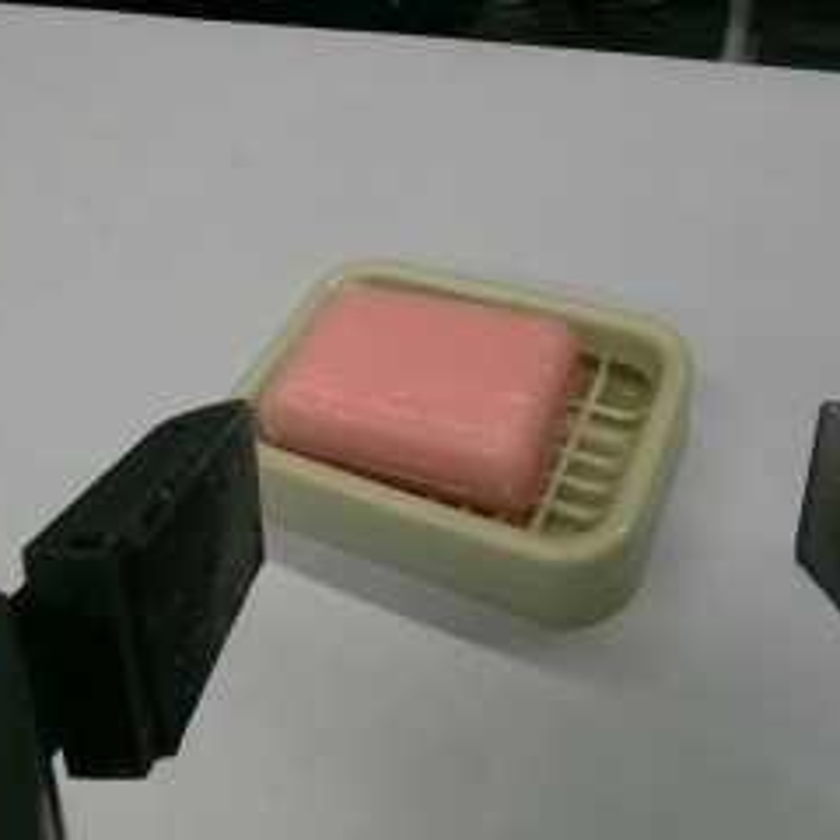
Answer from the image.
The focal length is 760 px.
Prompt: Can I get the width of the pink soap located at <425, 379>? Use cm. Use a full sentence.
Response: The pink soap located at <425, 379> is roughly 7.5 cm across.

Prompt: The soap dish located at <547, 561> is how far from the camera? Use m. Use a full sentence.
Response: Measured from the camera, the soap dish located at <547, 561> is 0.178 m away.

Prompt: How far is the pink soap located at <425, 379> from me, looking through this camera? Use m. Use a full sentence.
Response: Seen from the camera, the pink soap located at <425, 379> lies at a depth of 0.197 m.

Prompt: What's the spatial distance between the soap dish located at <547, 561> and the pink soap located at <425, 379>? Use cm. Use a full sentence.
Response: The distance separating the soap dish located at <547, 561> and the pink soap located at <425, 379> is roughly 5.6 cm.

